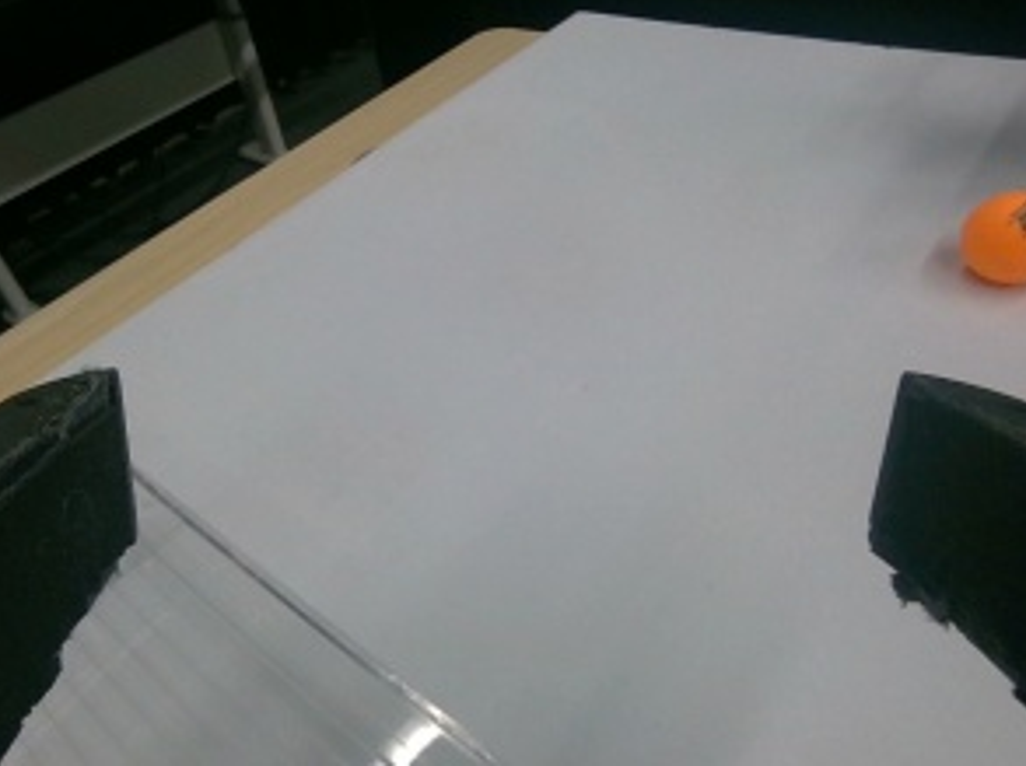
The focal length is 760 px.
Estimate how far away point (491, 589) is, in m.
0.272
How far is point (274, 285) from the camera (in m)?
0.436
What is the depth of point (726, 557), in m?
0.268
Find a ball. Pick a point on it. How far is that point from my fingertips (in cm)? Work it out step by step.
Where the fingertips would meet: at (499, 397), depth ≈ 11.4 cm
Ball: at (1017, 236), depth ≈ 32.0 cm
Forward = object depth - fingertip depth = 32.0 - 11.4 = 20.6 cm
Right of the fingertips ≈ 23.8 cm
Down from the fingertips ≈ -5.5 cm
Total distance = sqrt(forward^2 + right^2 + down^2) = sqrt(20.6^2 + 23.8^2 + (-5.5)^2) = 32.0 cm
